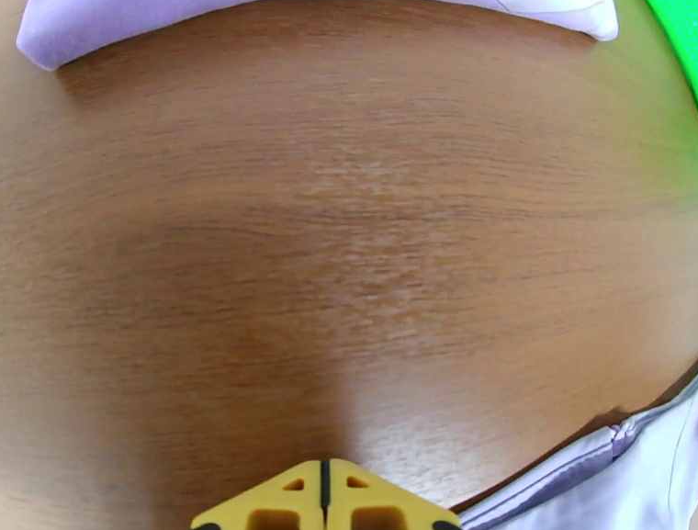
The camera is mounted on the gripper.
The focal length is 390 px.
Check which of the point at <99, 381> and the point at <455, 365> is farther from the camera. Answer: point at <455, 365>
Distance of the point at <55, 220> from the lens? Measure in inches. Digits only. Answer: 3.0
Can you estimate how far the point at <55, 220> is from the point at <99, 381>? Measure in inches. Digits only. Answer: 1.7
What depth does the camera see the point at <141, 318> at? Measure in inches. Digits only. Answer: 3.2
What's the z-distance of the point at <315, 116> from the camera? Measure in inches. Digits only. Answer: 3.8
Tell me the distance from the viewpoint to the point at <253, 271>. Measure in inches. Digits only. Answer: 3.5
